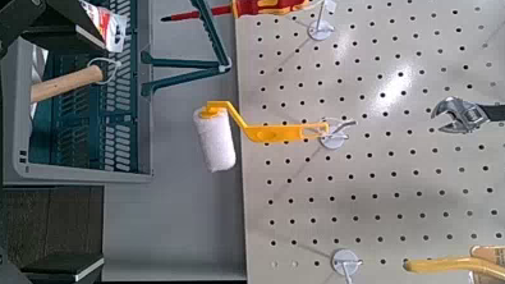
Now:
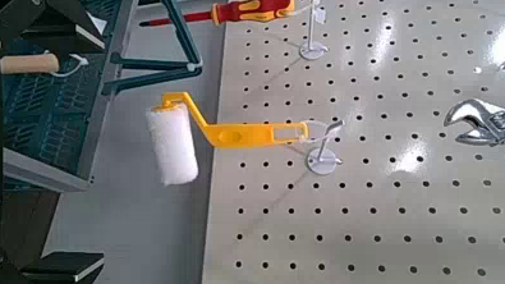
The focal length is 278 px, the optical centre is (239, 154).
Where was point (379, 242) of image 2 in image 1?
[376, 199]
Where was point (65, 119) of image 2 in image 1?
[113, 120]
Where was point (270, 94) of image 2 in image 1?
[284, 76]
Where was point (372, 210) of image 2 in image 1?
[371, 175]
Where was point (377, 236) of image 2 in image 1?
[375, 194]
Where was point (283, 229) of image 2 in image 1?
[304, 194]
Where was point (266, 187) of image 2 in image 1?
[288, 161]
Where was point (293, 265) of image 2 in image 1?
[313, 220]
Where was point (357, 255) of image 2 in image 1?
[360, 209]
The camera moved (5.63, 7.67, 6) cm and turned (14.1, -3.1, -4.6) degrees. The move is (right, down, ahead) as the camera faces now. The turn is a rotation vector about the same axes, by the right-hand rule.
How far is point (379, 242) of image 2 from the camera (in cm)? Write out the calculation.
In image 1: (376, 199)
Lens distortion: small
Without the rotation = (376, 199) rotated by (-14.1, 3.1, 4.6) degrees = (400, 289)
Parallax in y = 289 − 242 = 47 px
Pixels from centre = 289 − 154 = 135 px
Depth = (focal length × move down − pixels from centre × move ahead) / parallax = (278 × 7.67 − 135 × 6) / 47 = (2132.26 − 810) / 47 = 1322.26 / 47 = 28.1 cm
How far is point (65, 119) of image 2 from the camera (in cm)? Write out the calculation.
In image 1: (113, 120)
Lens distortion: small
Without the rotation = (113, 120) rotated by (-14.1, 3.1, 4.6) degrees = (132, 180)
Parallax in x = 132 − 65 = 67 px
Pixels from centre = 132 − 239 = -107 px
Depth = (focal length × move right − pixels from centre × move ahead) / parallax = (278 × 5.63 − (-107) × 6) / 67 = (1565.14 − (-642)) / 67 = 2207.14 / 67 = 32.9 cm
